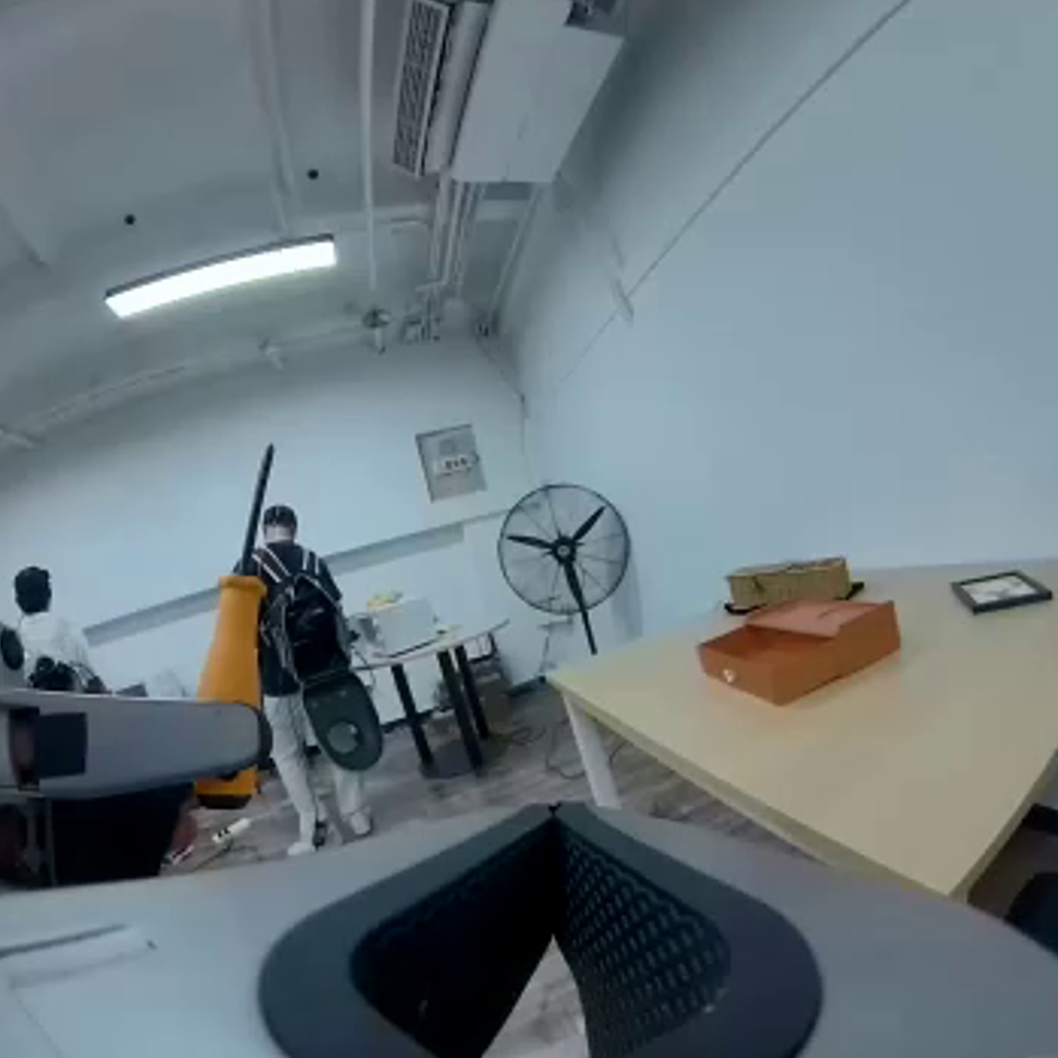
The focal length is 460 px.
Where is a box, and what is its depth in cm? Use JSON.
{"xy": [826, 577], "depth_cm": 101.0}
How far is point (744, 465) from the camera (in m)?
1.625
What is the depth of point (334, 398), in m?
3.205
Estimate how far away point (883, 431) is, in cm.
107.2
